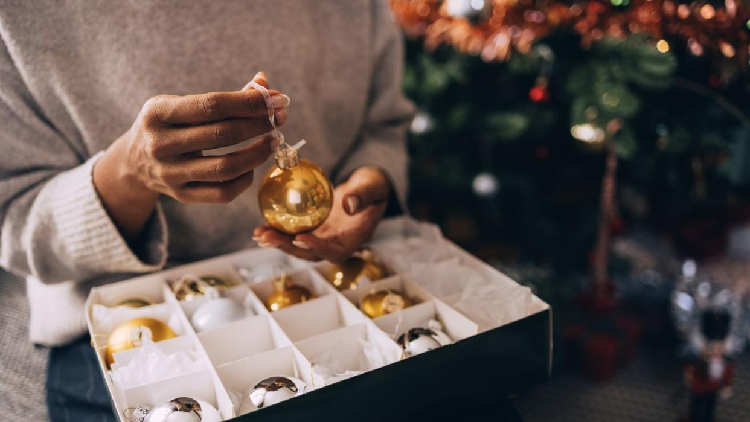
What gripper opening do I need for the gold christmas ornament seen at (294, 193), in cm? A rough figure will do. Around 6 cm across.
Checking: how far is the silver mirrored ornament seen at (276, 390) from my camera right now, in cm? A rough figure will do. Somewhere near 64 cm.
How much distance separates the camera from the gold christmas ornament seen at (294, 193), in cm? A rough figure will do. 68 cm from the camera.
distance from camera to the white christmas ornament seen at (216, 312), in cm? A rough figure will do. Looks like 74 cm.
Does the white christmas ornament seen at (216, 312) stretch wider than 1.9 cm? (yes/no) Yes
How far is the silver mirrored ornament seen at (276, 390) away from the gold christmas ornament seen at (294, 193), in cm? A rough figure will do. My estimate is 16 cm.
